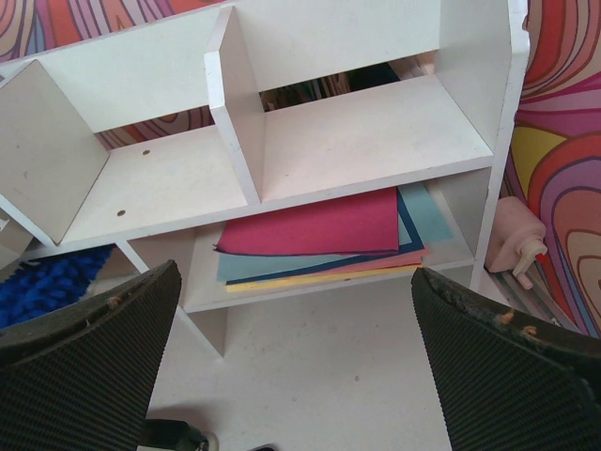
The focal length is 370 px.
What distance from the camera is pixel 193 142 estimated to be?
0.394m

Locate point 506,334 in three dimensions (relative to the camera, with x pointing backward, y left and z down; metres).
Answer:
(-0.084, -0.047, 0.024)

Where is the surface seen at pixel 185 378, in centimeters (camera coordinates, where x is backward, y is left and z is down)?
(-48.4, 14.9, 19.5)

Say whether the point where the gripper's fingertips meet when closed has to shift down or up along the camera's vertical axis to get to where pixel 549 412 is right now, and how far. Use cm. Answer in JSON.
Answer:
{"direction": "down", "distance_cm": 1.7}

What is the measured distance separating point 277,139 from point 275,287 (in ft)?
0.500

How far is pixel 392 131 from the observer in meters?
0.329

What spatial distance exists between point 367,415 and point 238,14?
16.55 inches

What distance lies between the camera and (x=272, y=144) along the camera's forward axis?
358 millimetres

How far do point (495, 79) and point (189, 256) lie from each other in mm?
356

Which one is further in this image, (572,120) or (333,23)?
(572,120)

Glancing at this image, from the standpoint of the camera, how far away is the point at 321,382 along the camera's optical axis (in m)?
0.442

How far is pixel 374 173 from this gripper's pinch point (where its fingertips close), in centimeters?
17.1

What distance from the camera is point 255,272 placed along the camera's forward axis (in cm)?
40.4

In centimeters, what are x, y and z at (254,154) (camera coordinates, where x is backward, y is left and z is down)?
(-30.8, 3.7, -6.2)

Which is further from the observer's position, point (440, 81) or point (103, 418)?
point (440, 81)

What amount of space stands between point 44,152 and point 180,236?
15.7cm

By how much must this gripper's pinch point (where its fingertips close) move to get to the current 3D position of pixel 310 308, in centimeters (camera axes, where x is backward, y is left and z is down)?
(-36.6, -1.7, 9.2)

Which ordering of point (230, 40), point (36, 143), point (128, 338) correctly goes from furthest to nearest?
point (36, 143) → point (230, 40) → point (128, 338)

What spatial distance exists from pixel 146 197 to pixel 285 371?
0.877 feet

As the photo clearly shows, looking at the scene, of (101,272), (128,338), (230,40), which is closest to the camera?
(128,338)

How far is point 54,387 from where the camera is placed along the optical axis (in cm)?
7.5

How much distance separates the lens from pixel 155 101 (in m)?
0.375

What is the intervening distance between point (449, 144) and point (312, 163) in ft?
0.372

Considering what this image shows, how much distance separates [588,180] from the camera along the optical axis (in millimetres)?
366

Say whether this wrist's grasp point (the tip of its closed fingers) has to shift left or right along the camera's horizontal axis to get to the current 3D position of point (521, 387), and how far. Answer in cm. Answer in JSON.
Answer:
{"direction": "right", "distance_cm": 4.8}

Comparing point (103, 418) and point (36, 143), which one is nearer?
point (103, 418)

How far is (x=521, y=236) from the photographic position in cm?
44.7
